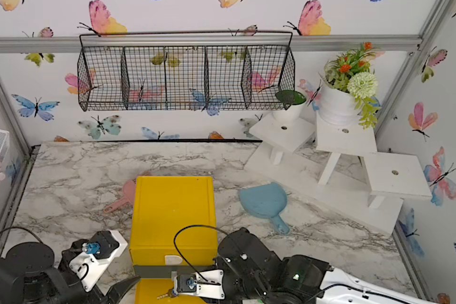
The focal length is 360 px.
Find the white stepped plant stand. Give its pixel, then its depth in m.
(391, 177), 0.951 m
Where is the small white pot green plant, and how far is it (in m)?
(291, 102), 1.028 m
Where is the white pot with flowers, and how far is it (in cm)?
(348, 94), 86.7 cm
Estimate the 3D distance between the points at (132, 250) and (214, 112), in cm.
63.3
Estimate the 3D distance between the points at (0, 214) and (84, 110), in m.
0.45
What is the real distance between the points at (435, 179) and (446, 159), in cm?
5.8
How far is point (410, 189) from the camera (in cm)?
92.9
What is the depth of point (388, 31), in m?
0.96
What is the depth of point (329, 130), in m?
0.96
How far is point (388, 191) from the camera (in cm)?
92.1
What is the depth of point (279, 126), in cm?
107.2
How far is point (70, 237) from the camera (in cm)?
101.7
